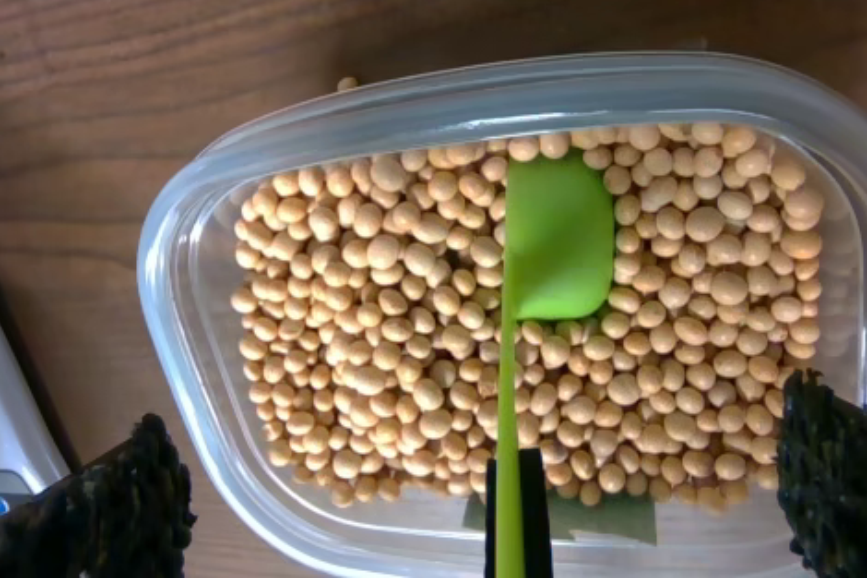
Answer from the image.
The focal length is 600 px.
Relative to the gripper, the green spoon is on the right.
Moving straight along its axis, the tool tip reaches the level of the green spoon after five centimetres.
